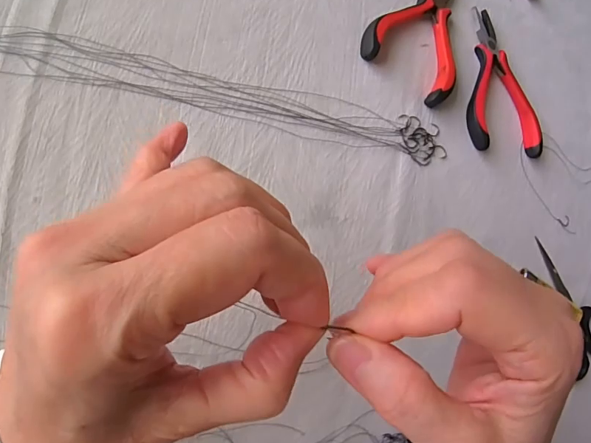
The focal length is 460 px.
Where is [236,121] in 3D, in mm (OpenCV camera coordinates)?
(-33, -59, 259)

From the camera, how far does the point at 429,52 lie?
30.4 cm

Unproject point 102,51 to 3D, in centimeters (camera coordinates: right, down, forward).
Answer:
(-10.9, -10.4, 23.7)

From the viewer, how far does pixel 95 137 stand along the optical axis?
23.5 centimetres

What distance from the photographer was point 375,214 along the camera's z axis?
0.282 m

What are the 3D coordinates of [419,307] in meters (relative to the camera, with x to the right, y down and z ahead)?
(0.034, 0.022, 0.118)

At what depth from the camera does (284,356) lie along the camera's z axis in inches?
4.52

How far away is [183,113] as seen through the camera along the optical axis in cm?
24.8

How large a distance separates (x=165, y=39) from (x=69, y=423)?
0.735 ft

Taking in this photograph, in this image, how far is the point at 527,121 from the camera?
321mm

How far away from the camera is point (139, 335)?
0.277 feet

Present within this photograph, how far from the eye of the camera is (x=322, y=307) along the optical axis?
11.7 cm

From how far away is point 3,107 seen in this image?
0.217m
